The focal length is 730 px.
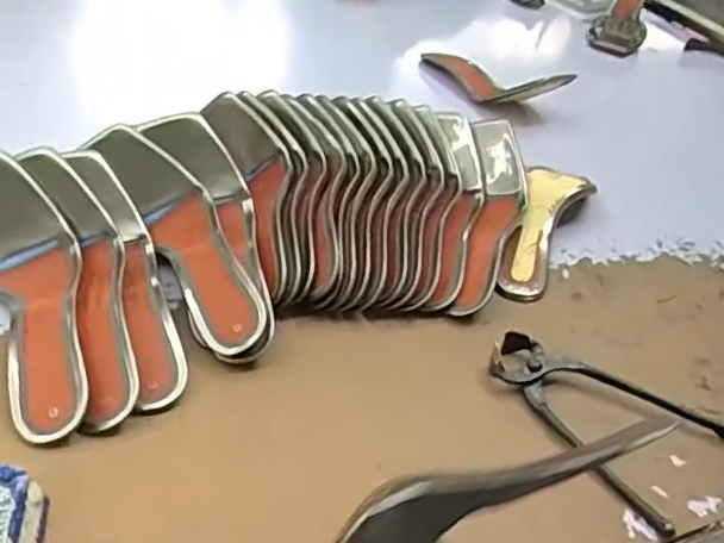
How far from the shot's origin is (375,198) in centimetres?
61.8

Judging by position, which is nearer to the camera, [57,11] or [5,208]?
[5,208]

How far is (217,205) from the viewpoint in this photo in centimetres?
60.4

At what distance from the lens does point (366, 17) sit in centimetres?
125.9

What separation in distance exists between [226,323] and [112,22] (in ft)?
2.609

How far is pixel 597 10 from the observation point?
1.250 metres

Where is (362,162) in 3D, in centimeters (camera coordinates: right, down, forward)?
(0.1, -9.8, 65.4)

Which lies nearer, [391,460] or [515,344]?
[391,460]

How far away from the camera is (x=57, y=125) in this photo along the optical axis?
107.9cm

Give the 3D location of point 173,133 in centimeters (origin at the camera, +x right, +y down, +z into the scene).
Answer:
(-15.8, -11.5, 60.9)

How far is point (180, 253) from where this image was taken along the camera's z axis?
55.8cm

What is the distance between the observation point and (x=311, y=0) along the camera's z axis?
1231 mm

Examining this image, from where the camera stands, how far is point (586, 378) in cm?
53.1

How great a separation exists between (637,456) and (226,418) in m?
0.281

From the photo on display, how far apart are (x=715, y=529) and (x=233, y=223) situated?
40.5cm

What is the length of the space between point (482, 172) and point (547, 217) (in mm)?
77

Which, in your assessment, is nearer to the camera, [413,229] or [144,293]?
[144,293]

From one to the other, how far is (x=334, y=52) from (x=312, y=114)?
25.01 inches

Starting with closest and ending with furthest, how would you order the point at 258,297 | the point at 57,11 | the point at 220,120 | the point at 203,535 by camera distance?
the point at 203,535, the point at 258,297, the point at 220,120, the point at 57,11

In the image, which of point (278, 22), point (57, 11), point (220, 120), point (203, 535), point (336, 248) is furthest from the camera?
point (278, 22)

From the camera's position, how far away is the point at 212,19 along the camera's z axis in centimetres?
120.4

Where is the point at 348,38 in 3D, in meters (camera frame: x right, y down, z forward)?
(-0.024, -0.406, 1.267)

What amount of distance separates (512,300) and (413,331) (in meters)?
0.110
